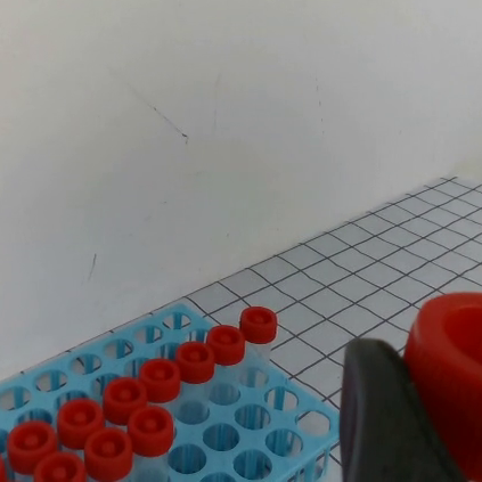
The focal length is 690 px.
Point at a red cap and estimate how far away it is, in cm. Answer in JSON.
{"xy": [109, 450], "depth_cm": 42.1}
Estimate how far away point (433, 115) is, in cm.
94.0
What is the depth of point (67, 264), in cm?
62.9
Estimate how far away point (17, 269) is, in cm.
59.6
